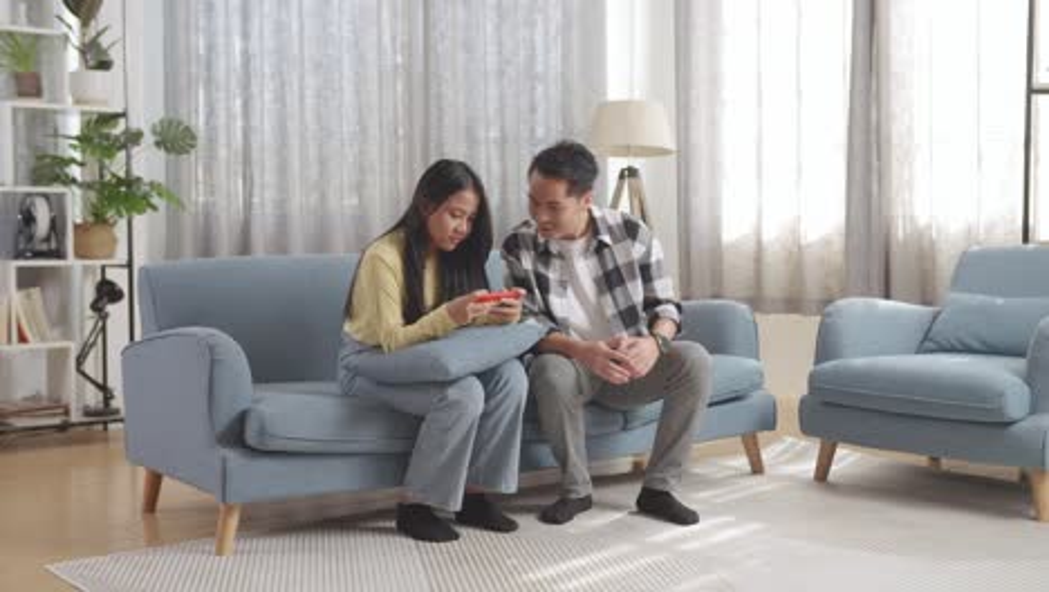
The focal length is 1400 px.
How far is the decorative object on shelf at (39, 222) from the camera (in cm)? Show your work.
Edges: (39, 193), (39, 258)
Actual size ≈ 23.1 cm
Size in pixels = 258 - 193 = 65 px
Distance from the camera = focal length * actual size / size in pixels = 1400 * 23.1 / 65 = 497.5 cm
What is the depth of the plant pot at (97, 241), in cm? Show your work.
Edges: (73, 241), (117, 241)
Actual size ≈ 16.1 cm
Size in pixels = 117 - 73 = 44 px
Distance from the camera = focal length * actual size / size in pixels = 1400 * 16.1 / 44 = 512.3 cm
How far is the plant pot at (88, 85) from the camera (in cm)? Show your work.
Edges: (70, 87), (112, 87)
Actual size ≈ 15.0 cm
Size in pixels = 112 - 70 = 42 px
Distance from the camera = focal length * actual size / size in pixels = 1400 * 15.0 / 42 = 500.0 cm
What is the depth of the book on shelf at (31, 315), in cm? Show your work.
Edges: (30, 287), (35, 342)
Actual size ≈ 19.9 cm
Size in pixels = sqrt((35 - 30)^2 + (342 - 287)^2) = 55 px
Distance from the camera = focal length * actual size / size in pixels = 1400 * 19.9 / 55 = 506.5 cm
